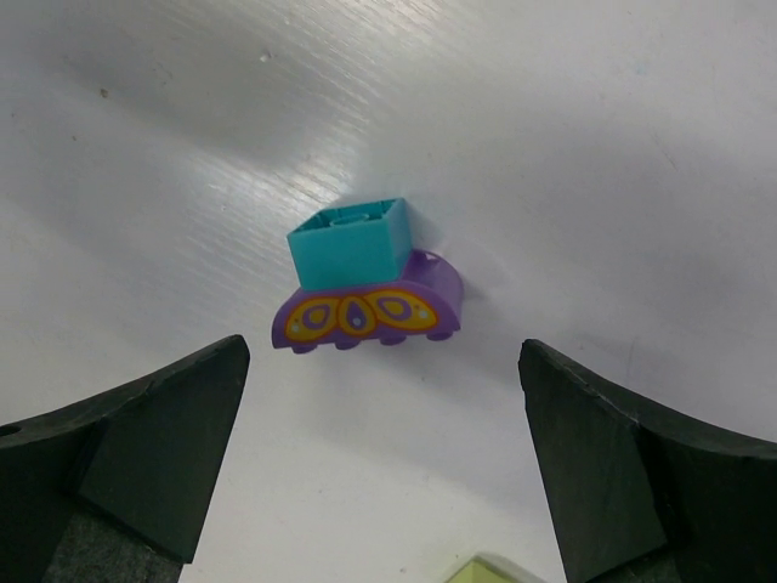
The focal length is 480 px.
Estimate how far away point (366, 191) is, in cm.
16.3
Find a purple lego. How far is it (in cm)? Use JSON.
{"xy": [414, 304], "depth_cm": 14.3}
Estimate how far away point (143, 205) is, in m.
0.179
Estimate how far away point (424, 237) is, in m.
0.166
